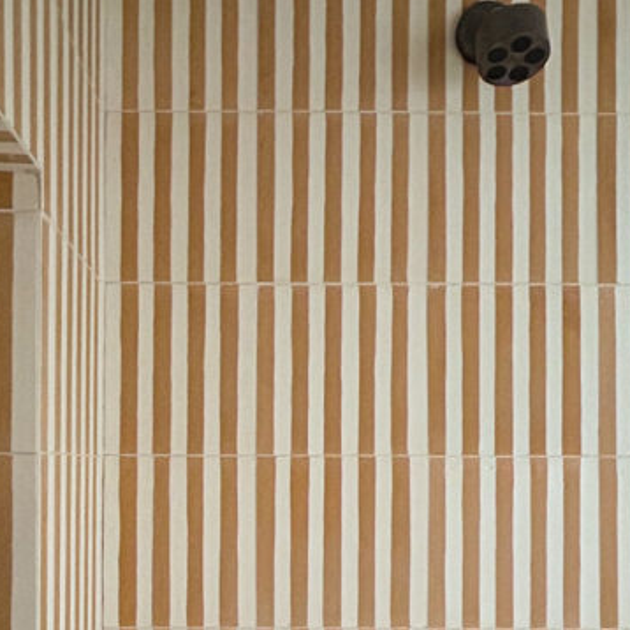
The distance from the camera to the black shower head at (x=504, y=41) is one hundred fifty-three centimetres.
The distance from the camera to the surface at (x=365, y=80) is one hundred sixty-four centimetres.
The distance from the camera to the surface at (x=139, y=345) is one hundred sixty-four centimetres.
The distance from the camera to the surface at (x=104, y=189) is one hundred sixty-four centimetres.
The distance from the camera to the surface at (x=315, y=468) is one hundred sixty-four centimetres.
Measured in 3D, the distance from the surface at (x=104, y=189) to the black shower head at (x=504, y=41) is forty-seven centimetres.
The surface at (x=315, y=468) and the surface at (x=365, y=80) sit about forty-four centimetres from each other.
